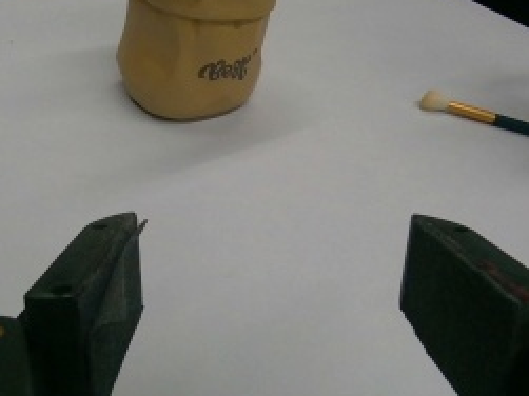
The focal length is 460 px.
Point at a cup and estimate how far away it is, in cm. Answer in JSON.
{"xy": [197, 45], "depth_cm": 23.2}
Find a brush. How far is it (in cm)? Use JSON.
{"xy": [519, 125], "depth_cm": 33.6}
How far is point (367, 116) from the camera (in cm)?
31.3
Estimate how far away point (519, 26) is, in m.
0.531
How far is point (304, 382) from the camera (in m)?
0.164
